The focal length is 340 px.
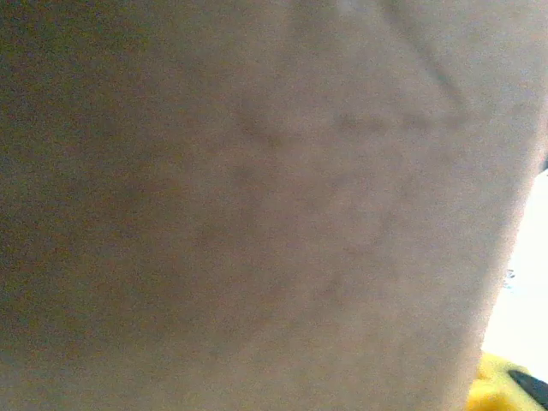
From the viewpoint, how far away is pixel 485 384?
0.198 ft

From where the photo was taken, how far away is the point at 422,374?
6.3 centimetres

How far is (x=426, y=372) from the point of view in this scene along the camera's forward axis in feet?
0.206

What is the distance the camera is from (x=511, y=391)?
5.7 cm

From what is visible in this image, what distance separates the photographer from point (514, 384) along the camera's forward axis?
60 mm
